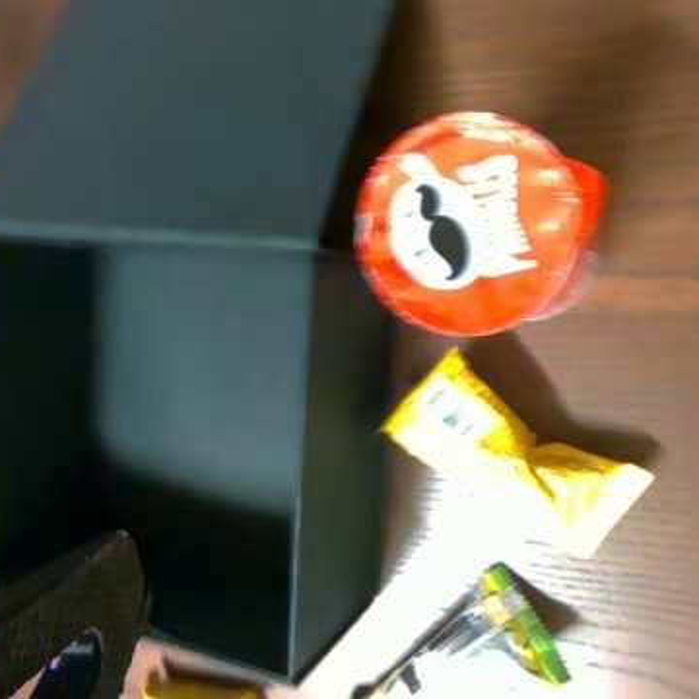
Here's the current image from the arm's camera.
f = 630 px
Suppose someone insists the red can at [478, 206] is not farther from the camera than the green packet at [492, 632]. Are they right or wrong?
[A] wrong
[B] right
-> B
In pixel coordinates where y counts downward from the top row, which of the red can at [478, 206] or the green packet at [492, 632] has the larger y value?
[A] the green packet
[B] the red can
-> A
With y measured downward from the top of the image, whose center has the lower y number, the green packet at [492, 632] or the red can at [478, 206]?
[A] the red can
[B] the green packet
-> A
